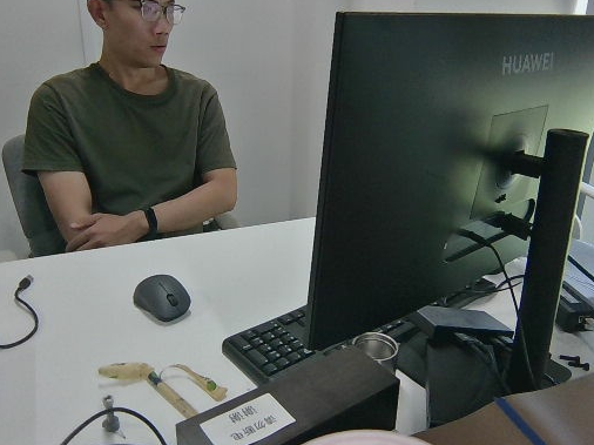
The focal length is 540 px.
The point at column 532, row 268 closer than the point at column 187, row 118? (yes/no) Yes.
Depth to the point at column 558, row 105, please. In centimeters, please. 63.2cm.
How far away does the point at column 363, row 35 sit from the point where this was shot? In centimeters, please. 40.9cm.
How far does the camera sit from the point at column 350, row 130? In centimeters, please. 43.9cm.
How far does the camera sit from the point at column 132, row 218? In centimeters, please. 116.7cm.
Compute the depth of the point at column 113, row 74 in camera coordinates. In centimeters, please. 123.2cm.
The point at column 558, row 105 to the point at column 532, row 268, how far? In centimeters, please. 20.0cm.
